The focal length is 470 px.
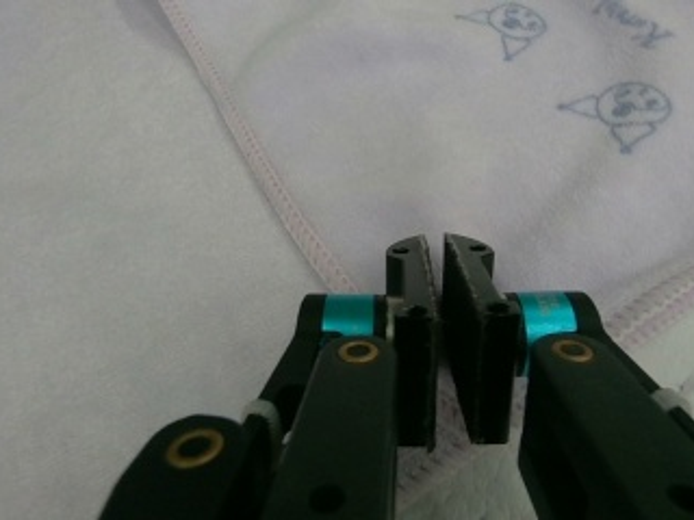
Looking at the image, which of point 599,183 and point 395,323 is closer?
point 395,323

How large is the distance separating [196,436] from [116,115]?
0.136m

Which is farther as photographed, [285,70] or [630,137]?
[285,70]

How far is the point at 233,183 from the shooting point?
14.2cm

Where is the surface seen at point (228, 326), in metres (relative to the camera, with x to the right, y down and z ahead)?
(-0.029, 0.016, 0.118)

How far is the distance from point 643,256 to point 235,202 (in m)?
0.111

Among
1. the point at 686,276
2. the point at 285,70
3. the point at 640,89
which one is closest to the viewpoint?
the point at 686,276

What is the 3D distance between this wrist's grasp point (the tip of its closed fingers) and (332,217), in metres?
0.035

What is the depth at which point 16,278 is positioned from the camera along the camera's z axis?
0.436ft

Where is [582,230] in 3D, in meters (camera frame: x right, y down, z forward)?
(0.062, -0.008, 0.119)

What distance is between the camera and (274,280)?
0.113m

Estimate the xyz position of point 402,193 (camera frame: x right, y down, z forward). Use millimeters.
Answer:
(16, -19, 132)

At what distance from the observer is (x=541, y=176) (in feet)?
0.423

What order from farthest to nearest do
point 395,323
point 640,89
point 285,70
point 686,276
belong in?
1. point 285,70
2. point 640,89
3. point 686,276
4. point 395,323

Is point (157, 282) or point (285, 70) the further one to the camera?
point (285, 70)

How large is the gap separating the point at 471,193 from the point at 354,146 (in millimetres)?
39

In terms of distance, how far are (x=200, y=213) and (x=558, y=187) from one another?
101 millimetres

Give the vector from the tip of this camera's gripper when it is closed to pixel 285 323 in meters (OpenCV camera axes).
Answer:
(-0.031, 0.007, -0.009)

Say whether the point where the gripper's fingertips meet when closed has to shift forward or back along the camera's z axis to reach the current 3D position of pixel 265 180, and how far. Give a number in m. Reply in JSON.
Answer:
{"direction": "forward", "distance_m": 0.029}

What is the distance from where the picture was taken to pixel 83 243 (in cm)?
13.6

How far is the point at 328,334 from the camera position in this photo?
83 mm

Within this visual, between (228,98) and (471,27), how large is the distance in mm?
86

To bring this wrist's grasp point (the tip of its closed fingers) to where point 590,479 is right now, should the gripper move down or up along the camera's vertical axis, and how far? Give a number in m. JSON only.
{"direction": "down", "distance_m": 0.019}

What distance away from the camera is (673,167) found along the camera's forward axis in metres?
0.122

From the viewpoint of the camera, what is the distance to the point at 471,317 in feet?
0.260

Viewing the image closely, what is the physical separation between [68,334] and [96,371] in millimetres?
14

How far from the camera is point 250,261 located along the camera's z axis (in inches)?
5.05
